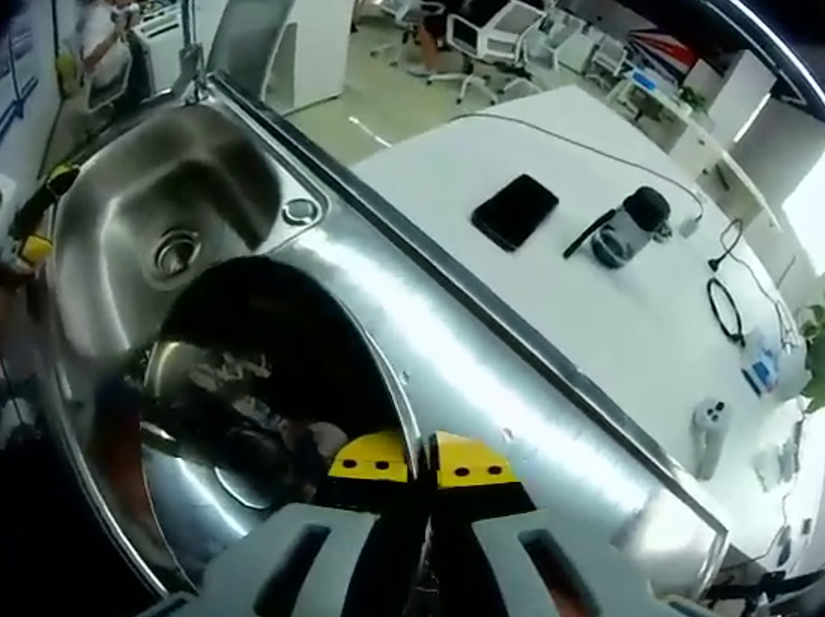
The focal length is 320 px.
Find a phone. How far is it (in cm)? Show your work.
Location: (511, 213)
Endpoints: (497, 193), (534, 229)
Size in pixels = sqrt((534 - 497)**2 + (229 - 193)**2) = 52 px
Real size ~ 7.3 cm
Depth = focal length * real size / size in pixels = 320 * 7.3 / 52 = 44.9 cm
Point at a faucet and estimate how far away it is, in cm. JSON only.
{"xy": [194, 63], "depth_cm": 31.0}
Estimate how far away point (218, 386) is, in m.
0.150
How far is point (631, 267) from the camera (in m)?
0.453
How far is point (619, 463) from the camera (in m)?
0.225
